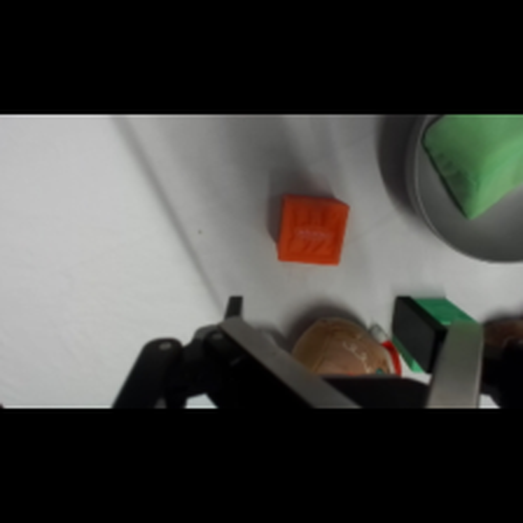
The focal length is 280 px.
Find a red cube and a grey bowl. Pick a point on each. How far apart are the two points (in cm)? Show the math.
Red cube: at (314, 229), depth ≈ 24.7 cm
Grey bowl: at (412, 176), depth ≈ 23.1 cm
Gap across the image ≈ 8.8 cm
Depth gap = 24.7 - 23.1 = 1.6 cm
Straight-line distance = √(gap across the image² + depth gap²) = √(8.8² + 1.6²) = 8.9 cm
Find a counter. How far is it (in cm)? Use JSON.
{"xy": [106, 257], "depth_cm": 31.5}
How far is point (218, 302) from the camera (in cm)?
32.8
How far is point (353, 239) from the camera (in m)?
0.30
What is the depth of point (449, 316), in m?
0.28
